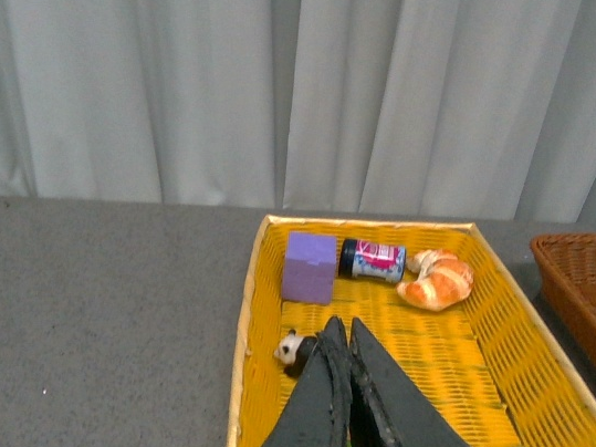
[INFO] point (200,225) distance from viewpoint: 0.671 metres.
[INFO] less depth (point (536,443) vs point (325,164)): Point (536,443).
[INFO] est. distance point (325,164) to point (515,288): 0.329 metres.
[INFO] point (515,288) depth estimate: 0.469 metres.
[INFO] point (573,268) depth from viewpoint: 0.574 metres.
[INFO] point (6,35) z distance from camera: 0.612 metres.
